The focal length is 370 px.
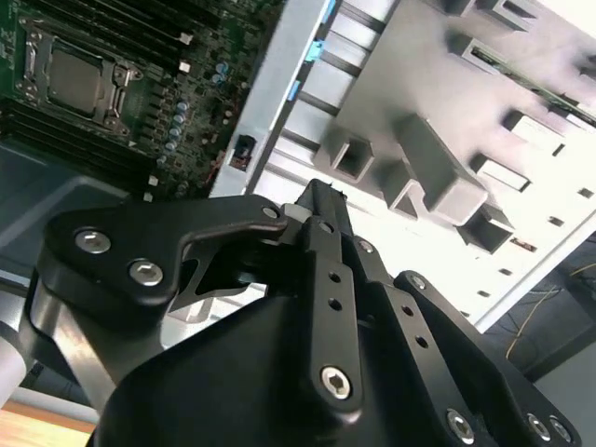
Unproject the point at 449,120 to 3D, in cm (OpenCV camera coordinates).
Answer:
(14.1, -9.2, 33.9)

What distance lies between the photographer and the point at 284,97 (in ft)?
0.581

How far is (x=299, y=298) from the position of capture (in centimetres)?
9.1

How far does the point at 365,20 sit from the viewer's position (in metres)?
0.305

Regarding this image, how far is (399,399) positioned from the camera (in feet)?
0.248

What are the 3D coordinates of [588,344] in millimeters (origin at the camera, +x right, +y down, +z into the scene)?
(1265, 536, 1584)

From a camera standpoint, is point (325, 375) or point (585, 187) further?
point (585, 187)

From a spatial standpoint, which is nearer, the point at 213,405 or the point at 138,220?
the point at 213,405

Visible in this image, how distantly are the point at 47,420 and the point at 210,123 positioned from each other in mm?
864

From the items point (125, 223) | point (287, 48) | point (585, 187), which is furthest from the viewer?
point (585, 187)

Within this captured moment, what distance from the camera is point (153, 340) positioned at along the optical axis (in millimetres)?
74

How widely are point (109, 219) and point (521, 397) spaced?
10.4cm

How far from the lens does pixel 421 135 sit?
1.024ft

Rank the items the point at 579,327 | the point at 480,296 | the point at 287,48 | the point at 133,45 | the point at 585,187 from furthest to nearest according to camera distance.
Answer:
the point at 579,327 → the point at 480,296 → the point at 585,187 → the point at 133,45 → the point at 287,48

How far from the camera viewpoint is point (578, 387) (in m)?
1.558

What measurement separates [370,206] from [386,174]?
0.042 metres

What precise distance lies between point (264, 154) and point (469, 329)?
27.7cm

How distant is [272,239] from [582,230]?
436 millimetres

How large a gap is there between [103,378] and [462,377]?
0.285 ft

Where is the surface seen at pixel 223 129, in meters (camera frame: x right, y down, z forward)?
(-0.067, -0.084, 0.341)

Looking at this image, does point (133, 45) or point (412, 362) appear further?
point (133, 45)

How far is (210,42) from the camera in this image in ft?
0.991

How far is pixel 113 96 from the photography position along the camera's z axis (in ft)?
1.061
